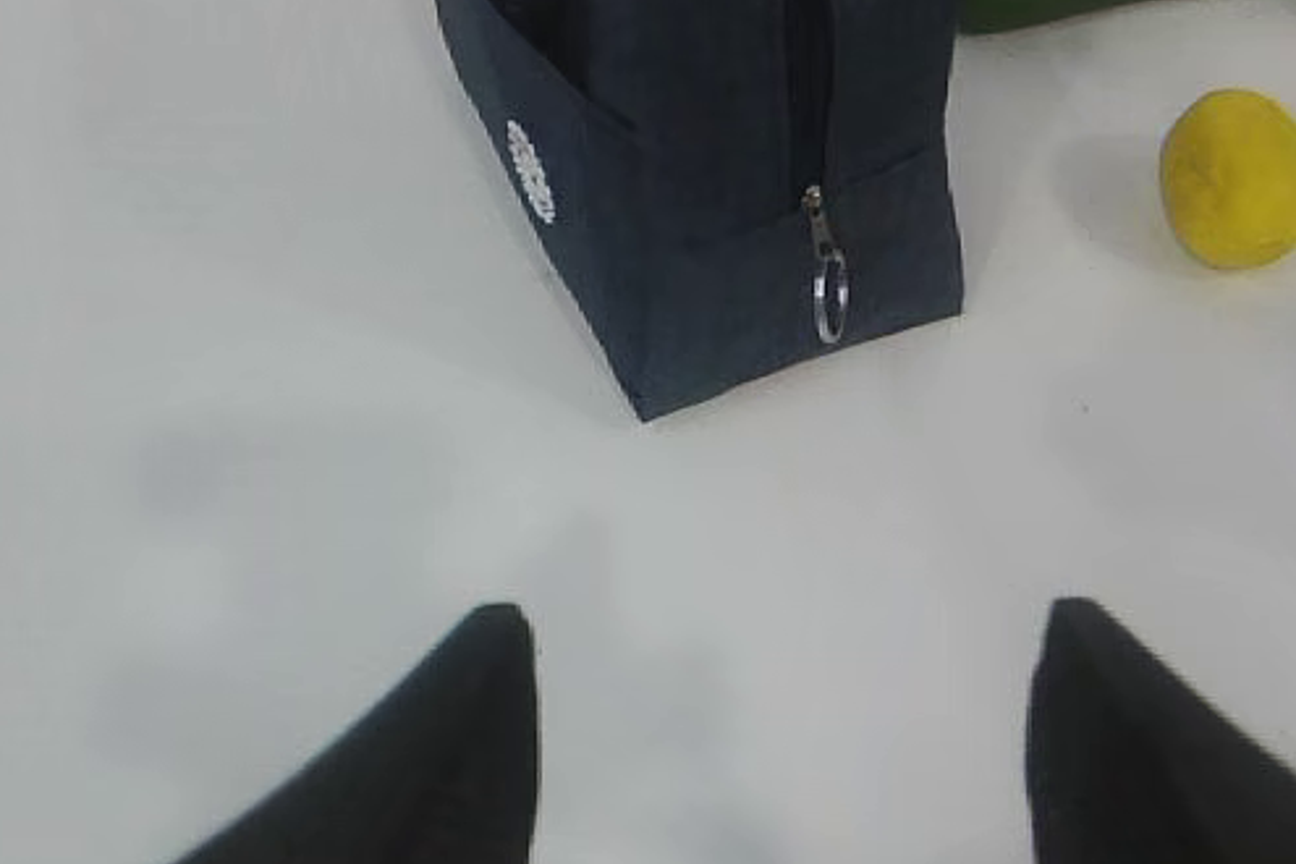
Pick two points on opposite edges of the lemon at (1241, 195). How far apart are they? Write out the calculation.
True size ≈ 6.2 cm
Opposite edges: (1241, 90), (1241, 270)
Size in pixels = 270 - 90 = 180 px
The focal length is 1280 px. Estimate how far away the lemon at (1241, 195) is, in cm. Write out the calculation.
Distance from the camera = focal length · true size / size in pixels = 1280 · 6.2 / 180 = 44.1 cm
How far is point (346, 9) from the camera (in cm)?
54.0
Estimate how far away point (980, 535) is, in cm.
38.2
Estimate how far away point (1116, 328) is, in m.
0.430
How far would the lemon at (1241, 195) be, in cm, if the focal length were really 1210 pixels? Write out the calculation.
Distance from the camera = focal length · true size / size in pixels = 1210 · 6.2 / 180 = 41.7 cm
